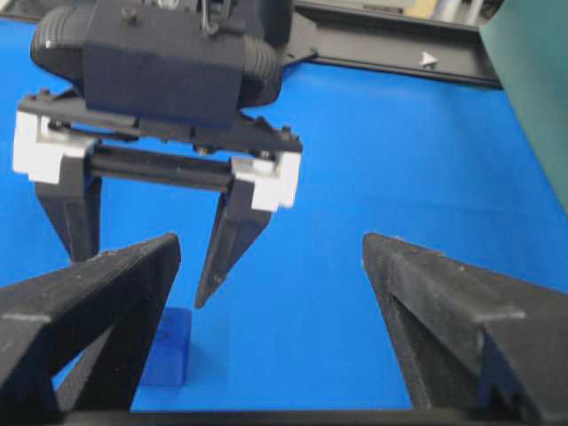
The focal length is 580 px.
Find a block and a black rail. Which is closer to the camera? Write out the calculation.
Block: pixel (169, 351), depth: about 39.0 cm
Black rail: pixel (390, 45), depth: about 79.6 cm
Compare the depths: 39.0 < 79.6
Answer: block
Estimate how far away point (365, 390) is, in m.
0.427
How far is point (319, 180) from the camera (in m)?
0.587
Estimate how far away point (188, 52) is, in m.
0.213
